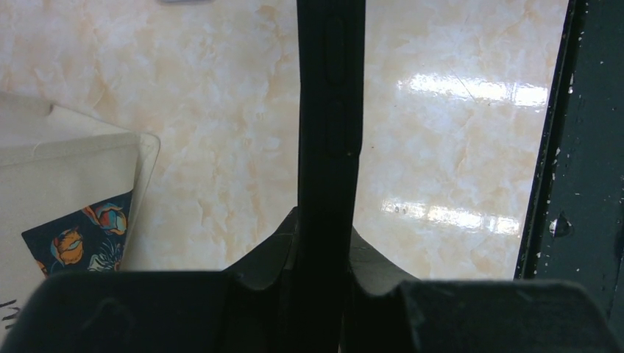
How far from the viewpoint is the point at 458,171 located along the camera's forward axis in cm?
29.4

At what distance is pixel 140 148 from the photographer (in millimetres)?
335

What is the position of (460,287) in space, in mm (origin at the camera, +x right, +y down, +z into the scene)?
(15, 12, 33)

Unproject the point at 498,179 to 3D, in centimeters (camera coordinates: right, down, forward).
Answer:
(16.6, 0.2, 28.9)

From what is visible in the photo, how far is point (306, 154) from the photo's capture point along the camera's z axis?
6.7 centimetres

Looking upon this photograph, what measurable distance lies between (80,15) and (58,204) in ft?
0.83

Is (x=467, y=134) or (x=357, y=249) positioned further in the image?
(x=467, y=134)

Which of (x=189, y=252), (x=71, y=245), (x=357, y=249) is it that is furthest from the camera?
(x=189, y=252)

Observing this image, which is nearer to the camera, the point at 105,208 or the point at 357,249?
the point at 357,249

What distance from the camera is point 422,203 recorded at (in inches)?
11.76

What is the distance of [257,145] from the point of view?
0.32 m

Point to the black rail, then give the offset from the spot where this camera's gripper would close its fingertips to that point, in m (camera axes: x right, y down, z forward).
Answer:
(589, 147), offset (0.238, -0.045, 0.125)

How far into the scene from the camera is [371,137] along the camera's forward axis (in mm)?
307

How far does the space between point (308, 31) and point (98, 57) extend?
1.306 feet

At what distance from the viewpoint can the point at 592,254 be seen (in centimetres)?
27.2

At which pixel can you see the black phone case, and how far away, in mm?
(331, 110), 64 mm

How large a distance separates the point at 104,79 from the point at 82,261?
0.22 m

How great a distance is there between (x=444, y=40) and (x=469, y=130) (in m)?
0.09

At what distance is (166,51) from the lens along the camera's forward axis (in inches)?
13.45
